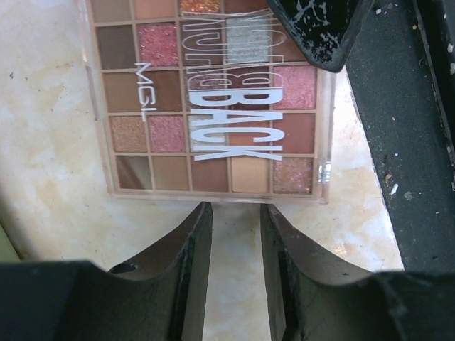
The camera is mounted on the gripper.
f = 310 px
Question: How far in front of the tool tip does the eyeshadow palette seen at (214, 106) sit along the gripper's axis, ignoring sideways offset?
Answer: ~3 cm

Question: What's the horizontal offset of the eyeshadow palette seen at (214, 106) from the tool tip in this view?
Answer: 1 cm to the left

